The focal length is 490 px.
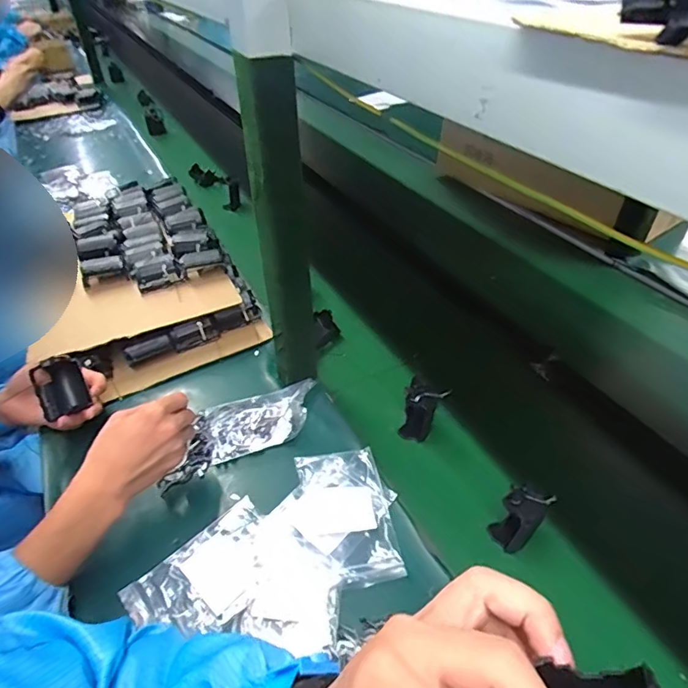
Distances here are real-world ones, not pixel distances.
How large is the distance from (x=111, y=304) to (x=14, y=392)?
18.5 cm

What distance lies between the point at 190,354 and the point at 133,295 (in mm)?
137

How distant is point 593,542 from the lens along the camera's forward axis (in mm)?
693

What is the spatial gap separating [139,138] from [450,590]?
1421 millimetres

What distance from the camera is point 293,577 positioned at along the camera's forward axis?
48.9 cm

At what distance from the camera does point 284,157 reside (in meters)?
0.463

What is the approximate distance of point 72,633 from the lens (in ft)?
1.113

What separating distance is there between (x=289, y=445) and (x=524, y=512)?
0.927 feet

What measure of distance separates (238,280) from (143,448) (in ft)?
1.277

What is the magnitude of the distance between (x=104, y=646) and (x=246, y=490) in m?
0.253

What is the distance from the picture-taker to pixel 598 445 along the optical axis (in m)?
0.708

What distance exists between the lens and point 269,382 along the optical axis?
27.85 inches

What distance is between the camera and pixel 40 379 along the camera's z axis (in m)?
0.629

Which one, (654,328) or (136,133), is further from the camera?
(136,133)

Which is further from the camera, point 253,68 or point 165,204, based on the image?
point 165,204

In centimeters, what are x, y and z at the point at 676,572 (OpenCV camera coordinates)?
(42.9, 29.5, 63.4)

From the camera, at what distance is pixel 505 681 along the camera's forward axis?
18.8 centimetres

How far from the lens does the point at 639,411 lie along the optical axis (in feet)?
3.403

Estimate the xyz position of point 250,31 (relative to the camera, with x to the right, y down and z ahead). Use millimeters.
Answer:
(-73, -244, 383)

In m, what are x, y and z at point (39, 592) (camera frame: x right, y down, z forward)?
(-0.269, 0.220, 0.434)

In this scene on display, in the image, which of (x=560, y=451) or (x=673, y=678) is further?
(x=560, y=451)

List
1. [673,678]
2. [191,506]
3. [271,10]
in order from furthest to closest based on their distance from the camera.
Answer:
1. [191,506]
2. [673,678]
3. [271,10]

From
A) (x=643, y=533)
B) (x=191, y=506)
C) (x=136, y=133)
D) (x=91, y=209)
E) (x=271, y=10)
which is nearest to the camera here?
(x=271, y=10)
